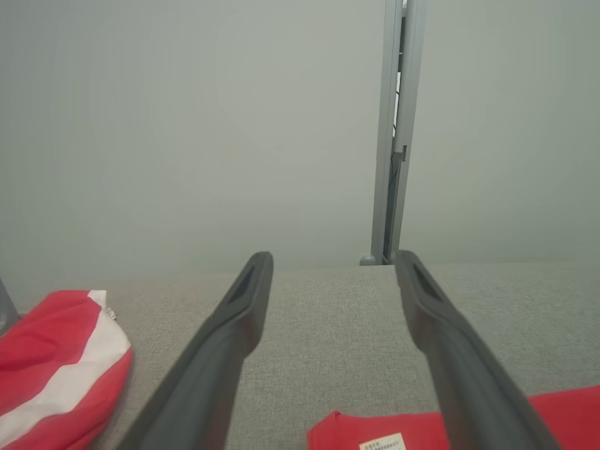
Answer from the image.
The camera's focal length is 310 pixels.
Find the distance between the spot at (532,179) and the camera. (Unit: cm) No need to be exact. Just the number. 64
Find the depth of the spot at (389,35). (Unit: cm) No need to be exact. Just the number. 56
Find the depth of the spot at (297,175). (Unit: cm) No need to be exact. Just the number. 67
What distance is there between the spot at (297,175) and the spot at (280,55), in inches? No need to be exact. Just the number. 9
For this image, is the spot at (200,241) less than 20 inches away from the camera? no
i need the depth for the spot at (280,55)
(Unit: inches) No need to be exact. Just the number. 23
